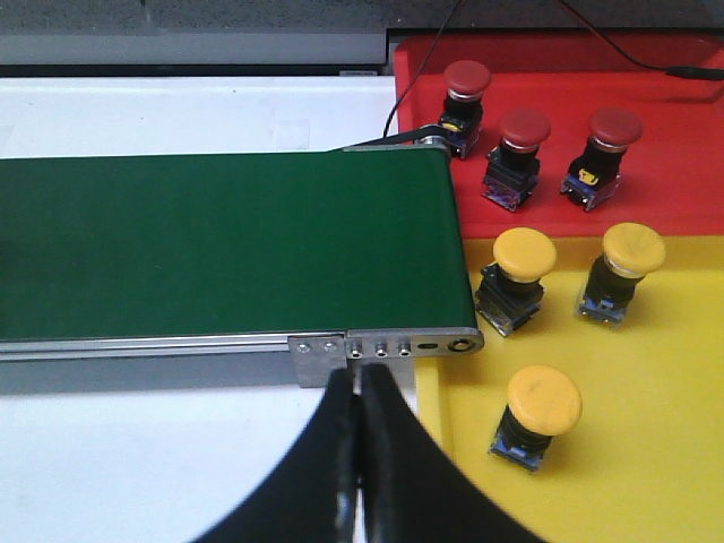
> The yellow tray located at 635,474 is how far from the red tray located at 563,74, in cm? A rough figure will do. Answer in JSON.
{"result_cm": 39}
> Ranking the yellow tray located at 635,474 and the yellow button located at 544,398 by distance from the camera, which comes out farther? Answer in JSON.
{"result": "yellow tray"}
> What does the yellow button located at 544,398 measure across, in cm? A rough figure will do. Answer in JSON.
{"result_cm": 4}
